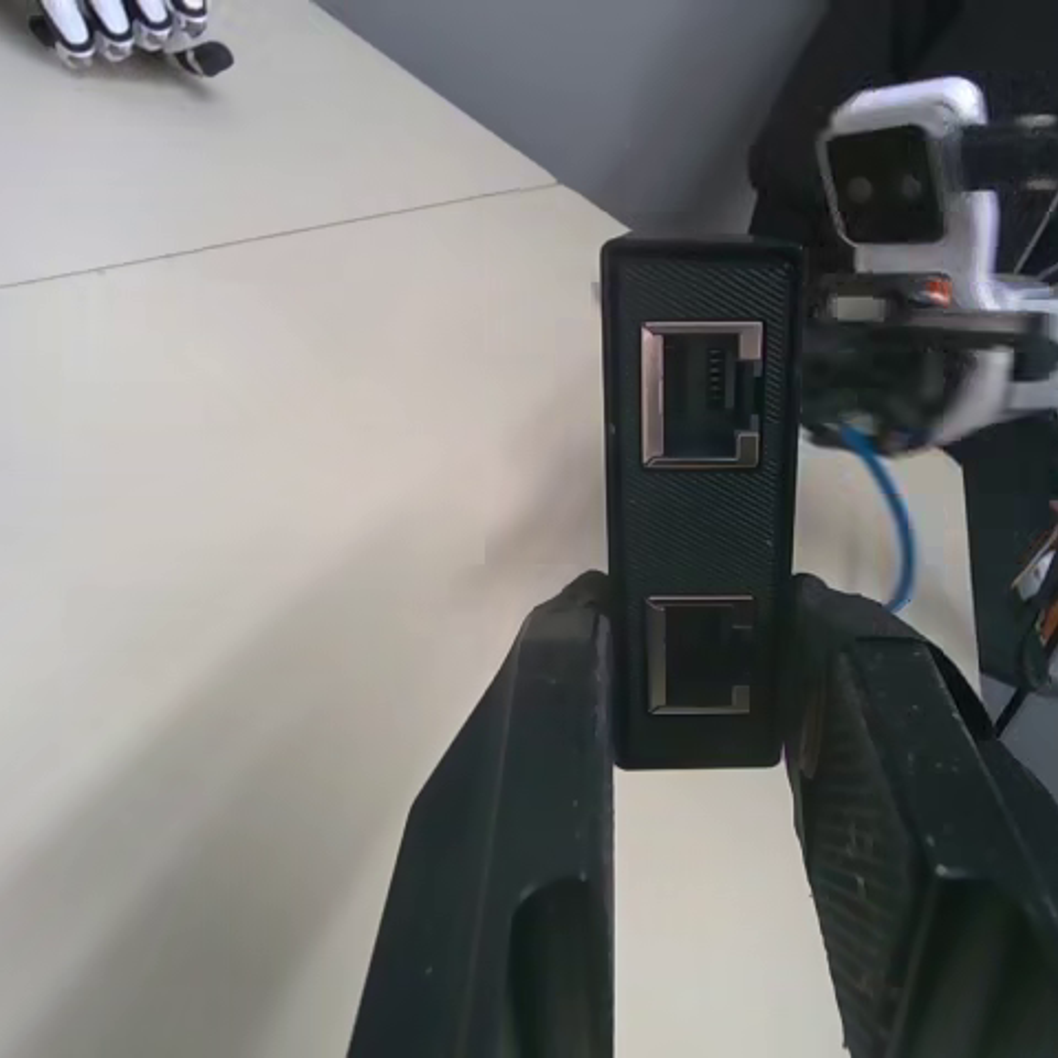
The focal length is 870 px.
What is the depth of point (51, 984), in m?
0.148
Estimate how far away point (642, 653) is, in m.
0.094
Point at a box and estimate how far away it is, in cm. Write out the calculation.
Position in the image: (704, 441)
Edges: (703, 239), (703, 765)
Span in the image = 765 - 239 = 526 px
Real span ≈ 5.6 cm
Distance = focal length · real span / span in the image = 870 · 5.6 / 526 = 9.3 cm
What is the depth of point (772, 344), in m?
0.089
